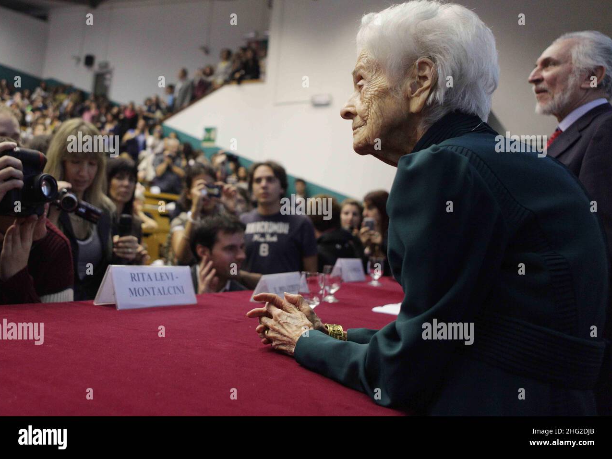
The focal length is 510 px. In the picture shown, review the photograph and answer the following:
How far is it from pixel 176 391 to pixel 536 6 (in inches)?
257

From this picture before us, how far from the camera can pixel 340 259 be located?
2.88 metres

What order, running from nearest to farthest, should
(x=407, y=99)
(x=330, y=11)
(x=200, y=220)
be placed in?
1. (x=407, y=99)
2. (x=200, y=220)
3. (x=330, y=11)

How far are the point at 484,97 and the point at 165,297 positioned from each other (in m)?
1.11

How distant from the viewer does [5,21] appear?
14965 millimetres

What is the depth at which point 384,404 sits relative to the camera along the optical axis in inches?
32.0

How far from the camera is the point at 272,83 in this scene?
8.98m

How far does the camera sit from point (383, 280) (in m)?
3.35

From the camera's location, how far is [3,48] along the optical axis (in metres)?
14.8

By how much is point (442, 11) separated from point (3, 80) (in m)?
16.3

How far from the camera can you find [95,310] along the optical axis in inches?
56.2

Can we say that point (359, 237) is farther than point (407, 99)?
Yes

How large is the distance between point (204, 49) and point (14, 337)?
480 inches

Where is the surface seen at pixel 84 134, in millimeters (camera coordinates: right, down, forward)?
(-1006, -430, 2297)

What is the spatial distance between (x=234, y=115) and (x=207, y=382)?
990 centimetres

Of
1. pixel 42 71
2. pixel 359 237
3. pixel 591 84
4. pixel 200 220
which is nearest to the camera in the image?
pixel 591 84

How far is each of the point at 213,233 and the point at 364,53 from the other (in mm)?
1511

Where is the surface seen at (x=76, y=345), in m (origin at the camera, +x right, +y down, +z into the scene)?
(-0.47, 0.24, 1.03)

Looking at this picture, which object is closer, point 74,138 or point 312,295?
point 312,295

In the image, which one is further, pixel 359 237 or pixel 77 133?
pixel 359 237

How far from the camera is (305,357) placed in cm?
99

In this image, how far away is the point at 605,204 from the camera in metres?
1.70

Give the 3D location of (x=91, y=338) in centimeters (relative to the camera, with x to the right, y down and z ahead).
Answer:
(-46, 24, 110)
